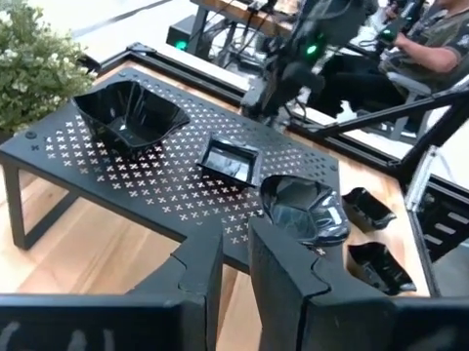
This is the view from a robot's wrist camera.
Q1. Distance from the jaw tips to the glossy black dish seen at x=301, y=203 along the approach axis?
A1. 181 mm.

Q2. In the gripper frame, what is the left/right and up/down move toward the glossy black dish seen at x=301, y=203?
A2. Right by 76 mm / down by 71 mm.

